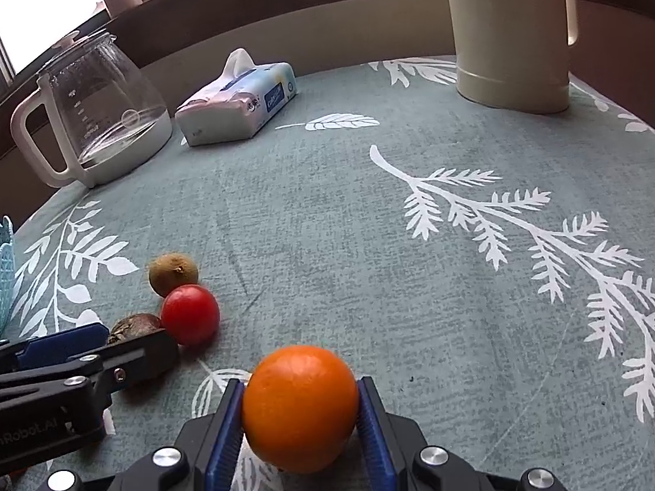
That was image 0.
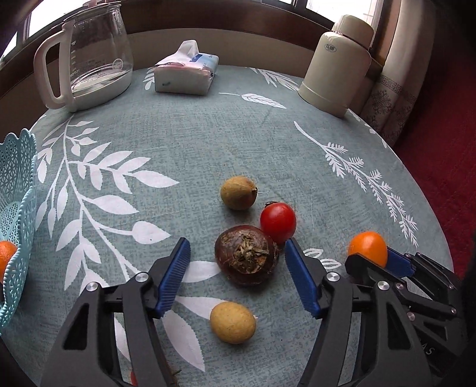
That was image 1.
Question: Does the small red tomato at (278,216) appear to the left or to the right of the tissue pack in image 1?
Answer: Right

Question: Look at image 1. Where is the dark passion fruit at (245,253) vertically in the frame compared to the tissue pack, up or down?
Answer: Down

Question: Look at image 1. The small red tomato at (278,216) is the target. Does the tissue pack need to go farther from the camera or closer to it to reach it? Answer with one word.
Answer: Closer

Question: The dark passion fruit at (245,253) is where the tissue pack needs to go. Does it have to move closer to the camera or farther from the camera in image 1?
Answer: Closer

